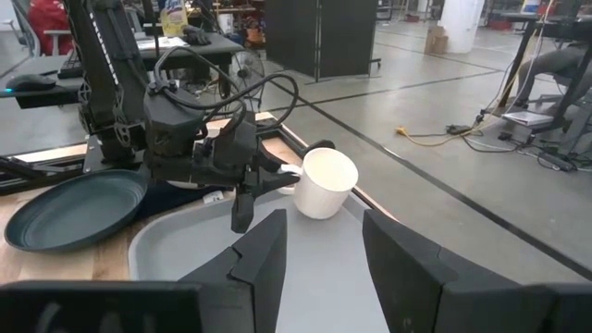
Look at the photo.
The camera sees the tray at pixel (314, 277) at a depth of 40 centimetres.
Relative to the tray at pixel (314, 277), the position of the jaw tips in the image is higher.
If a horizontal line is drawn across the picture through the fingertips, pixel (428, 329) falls below it.
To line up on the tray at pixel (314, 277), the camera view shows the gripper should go down.
